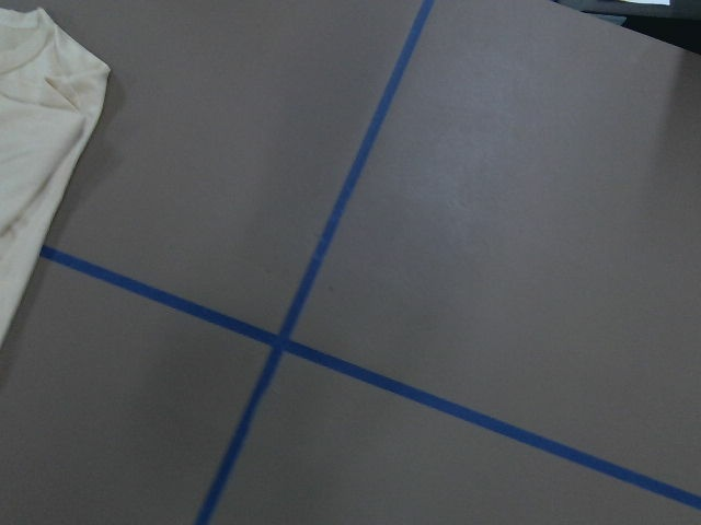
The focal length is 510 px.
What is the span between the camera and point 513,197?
44.7cm

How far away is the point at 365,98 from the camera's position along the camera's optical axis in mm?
461

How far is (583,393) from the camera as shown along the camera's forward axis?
1.359 ft

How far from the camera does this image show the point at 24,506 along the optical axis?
0.379 m

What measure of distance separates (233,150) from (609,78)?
1.168 feet

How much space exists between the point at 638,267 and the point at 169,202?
40.8cm

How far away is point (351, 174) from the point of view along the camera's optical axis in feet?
1.461

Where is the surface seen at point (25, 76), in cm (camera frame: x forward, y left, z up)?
(45.2, 29.2, 16.6)

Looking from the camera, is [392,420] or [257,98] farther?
[257,98]

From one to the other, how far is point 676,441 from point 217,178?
0.439 m

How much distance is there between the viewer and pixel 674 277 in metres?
0.438

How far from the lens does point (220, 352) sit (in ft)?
1.341

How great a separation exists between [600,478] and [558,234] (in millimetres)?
201

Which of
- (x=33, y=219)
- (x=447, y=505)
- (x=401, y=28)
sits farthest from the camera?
(x=401, y=28)

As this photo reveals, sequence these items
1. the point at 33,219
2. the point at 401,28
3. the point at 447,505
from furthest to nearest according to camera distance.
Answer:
the point at 401,28, the point at 33,219, the point at 447,505

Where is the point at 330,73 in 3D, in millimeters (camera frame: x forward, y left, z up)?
(465, 20, 172)

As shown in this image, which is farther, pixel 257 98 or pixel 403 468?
pixel 257 98

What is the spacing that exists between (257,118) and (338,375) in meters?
0.236

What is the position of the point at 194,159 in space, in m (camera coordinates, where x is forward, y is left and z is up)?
(0.442, 0.137, 0.089)

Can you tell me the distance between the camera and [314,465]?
39.4 cm

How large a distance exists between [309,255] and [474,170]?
0.166m

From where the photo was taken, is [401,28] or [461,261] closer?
[461,261]

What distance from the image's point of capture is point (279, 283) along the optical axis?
1.385ft
